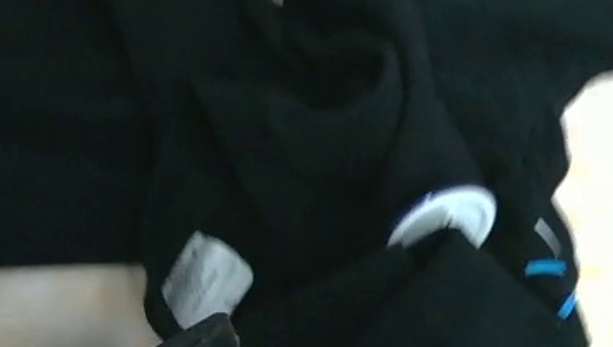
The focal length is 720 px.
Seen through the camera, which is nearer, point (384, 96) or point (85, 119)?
point (384, 96)

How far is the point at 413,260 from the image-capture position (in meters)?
0.220

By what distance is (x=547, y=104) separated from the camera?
12.18 inches

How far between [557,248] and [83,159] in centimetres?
16.9

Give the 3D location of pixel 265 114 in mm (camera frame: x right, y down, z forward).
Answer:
(-12, -18, 231)

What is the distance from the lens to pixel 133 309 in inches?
10.24

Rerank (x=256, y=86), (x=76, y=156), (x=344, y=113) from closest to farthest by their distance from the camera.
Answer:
(x=344, y=113) < (x=256, y=86) < (x=76, y=156)

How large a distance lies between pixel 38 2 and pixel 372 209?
136mm

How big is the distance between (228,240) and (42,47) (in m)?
0.091

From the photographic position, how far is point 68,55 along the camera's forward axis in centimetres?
26.9

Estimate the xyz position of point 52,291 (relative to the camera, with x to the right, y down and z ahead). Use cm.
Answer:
(-8.2, 3.9, 25.1)

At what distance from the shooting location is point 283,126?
0.228 meters

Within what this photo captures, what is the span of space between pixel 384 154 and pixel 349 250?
3.3 centimetres

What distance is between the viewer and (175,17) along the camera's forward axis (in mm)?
259

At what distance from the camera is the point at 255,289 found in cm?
24.5

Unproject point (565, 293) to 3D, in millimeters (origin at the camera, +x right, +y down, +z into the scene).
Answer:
(89, 41, 234)

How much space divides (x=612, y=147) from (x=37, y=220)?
0.294m

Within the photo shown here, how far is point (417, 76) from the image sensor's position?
234 millimetres

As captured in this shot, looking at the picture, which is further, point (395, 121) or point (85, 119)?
point (85, 119)

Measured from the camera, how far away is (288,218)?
0.242 metres

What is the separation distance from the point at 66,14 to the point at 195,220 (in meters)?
0.085

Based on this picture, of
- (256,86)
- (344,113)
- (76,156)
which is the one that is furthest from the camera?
(76,156)
